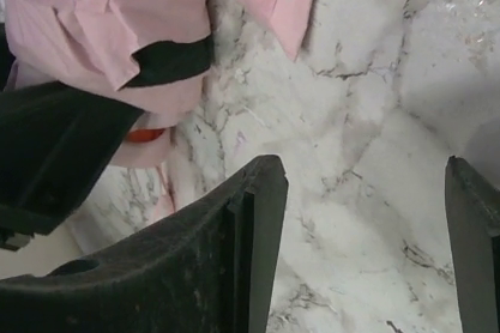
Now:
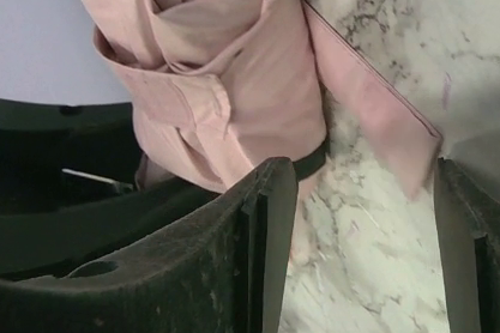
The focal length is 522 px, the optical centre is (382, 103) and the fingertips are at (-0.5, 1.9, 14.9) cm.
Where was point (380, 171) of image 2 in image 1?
[265, 54]
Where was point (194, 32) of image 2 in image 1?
out of view
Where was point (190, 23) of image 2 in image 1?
out of view
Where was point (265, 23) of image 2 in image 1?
out of view
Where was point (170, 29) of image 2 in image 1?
out of view
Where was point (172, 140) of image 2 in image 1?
[48, 26]
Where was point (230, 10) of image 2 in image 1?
out of view
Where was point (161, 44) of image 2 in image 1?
out of view
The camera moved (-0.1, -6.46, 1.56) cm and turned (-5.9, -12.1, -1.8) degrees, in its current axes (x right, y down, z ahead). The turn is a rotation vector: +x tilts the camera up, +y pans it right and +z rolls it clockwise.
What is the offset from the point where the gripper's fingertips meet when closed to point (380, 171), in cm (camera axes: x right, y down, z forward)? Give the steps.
In image 1: (265, 54)
Lens distortion: small
With the camera's turn undone = (265, 54) rotated by (5.9, 12.1, 1.8) degrees = (379, -1)
Disparity in y = -1 - 171 = -172 px
Pixels from centre = -1 - 103 = -104 px
Depth = (focal length * move down - pixels from centre * move ahead) / disparity = (522 * (-6.46) - (-104) * 1.56) / (-172) = (-3372.12 - (-162.24)) / (-172) = -3209.88 / (-172) = 18.7 cm
Right of the camera = (x - centre x) * depth / focal length = (380 - 382) * 18.7 / 522 = -0.1 cm
Down from the camera = (y - centre y) * depth / focal length = (171 - 103) * 18.7 / 522 = 2.4 cm
From the fingertips = (right, down, depth) - fingertips = (-0.1, 2.4, 18.7) - (-0.5, 1.9, 14.9) = (0.4, 0.5, 3.8) cm
Between the fingers? no
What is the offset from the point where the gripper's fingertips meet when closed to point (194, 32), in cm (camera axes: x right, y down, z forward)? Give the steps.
In image 1: out of view, so can't triangulate
Estimated depth ≈ 14.9 cm
Right of the camera = (x - centre x) * depth / focal length = (194 - 382) * 14.9 / 522 = -5.4 cm
Down from the camera = (y - centre y) * depth / focal length = (32 - 103) * 14.9 / 522 = -2.0 cm
From the fingertips = (right, down, depth) - fingertips = (-5.4, -2.0, 14.9) - (-0.5, 1.9, 14.9) = (-4.9, -3.9, 0.0) cm
Between the fingers? no
